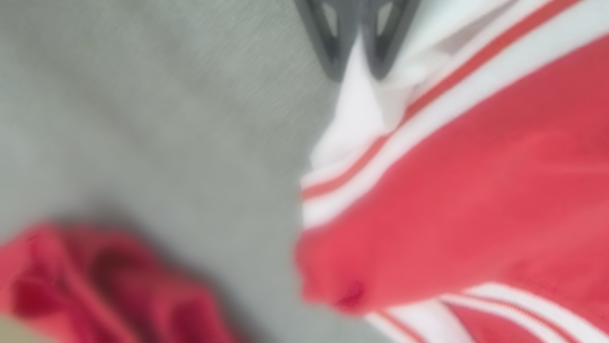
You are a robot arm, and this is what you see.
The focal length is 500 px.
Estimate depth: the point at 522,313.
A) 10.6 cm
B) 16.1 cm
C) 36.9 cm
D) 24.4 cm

B

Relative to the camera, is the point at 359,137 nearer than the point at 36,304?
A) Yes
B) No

A

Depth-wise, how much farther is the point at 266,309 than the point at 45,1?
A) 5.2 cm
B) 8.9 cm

A

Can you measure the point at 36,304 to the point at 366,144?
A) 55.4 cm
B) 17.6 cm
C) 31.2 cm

B

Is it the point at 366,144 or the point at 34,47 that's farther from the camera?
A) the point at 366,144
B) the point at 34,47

B

